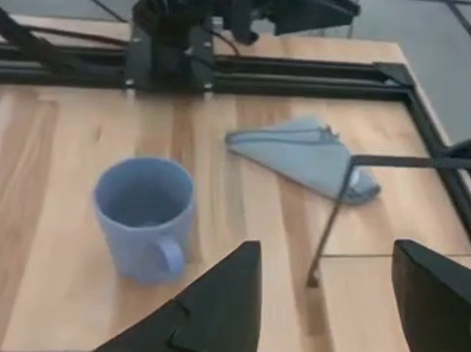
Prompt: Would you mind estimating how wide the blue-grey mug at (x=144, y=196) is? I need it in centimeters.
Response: 7.6 cm

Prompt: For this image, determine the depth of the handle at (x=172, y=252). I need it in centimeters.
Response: 39.1 cm

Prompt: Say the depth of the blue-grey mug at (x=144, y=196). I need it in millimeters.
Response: 452 mm

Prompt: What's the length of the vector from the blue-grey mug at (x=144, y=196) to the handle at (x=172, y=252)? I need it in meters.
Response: 0.087 m

